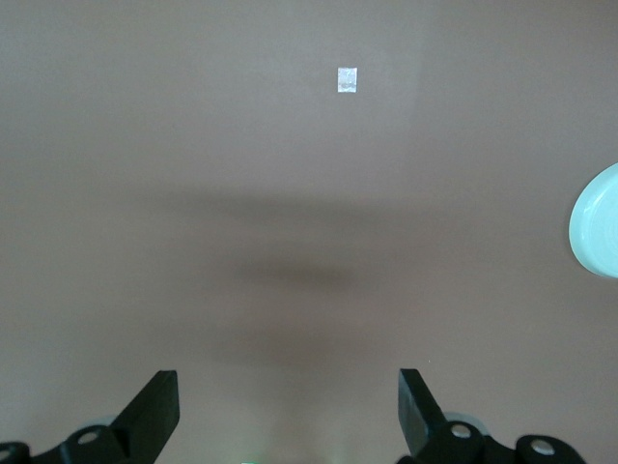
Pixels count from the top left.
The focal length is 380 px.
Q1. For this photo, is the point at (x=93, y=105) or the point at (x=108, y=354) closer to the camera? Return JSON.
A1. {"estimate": "point at (x=93, y=105)"}

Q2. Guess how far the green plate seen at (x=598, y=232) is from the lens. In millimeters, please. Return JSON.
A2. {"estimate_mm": 520}

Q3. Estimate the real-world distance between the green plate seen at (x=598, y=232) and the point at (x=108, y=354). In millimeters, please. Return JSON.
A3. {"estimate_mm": 755}

